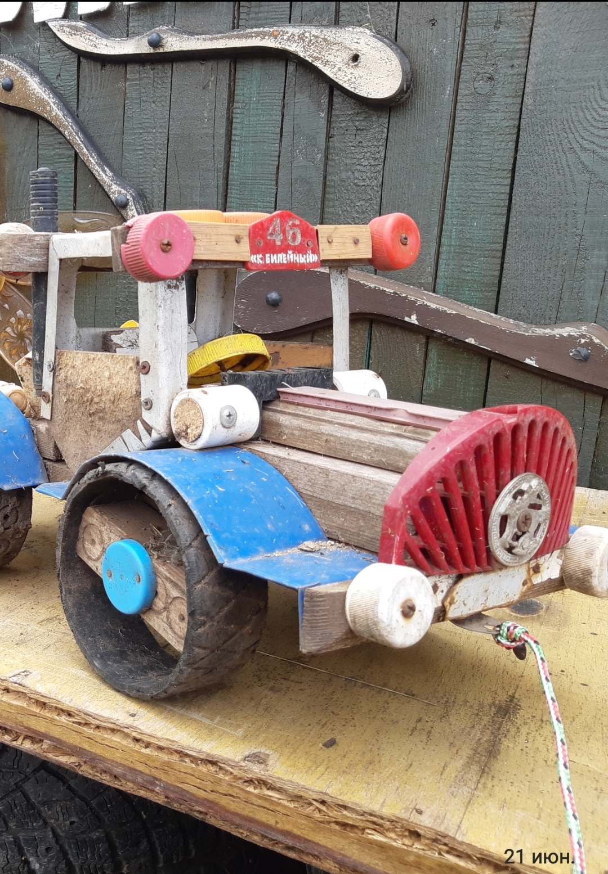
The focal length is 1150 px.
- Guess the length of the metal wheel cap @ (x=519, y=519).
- 56mm.
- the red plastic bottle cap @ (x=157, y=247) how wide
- 46mm.
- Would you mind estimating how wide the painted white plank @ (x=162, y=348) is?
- 31mm.
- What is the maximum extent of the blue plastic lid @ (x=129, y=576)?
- 47mm.
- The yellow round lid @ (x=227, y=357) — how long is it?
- 56mm.
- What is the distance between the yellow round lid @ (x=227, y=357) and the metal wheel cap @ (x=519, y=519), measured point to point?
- 247mm.
